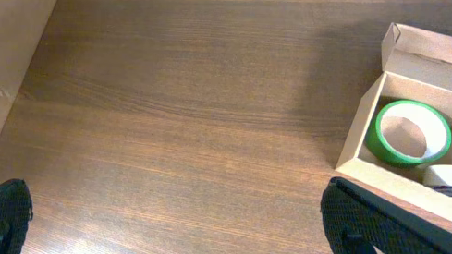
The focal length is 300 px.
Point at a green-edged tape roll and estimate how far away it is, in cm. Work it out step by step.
Location: (412, 110)
Edge pixels: (397, 165), (422, 103)
Apparent span = √((422 - 397)² + (165 - 103)²) = 67 px
True span ≈ 9.6 cm
Depth = focal length × true span / apparent span = 300 × 9.6 / 67 = 43.0 cm
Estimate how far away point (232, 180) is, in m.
0.494
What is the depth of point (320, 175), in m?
0.466
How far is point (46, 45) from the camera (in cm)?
71.7
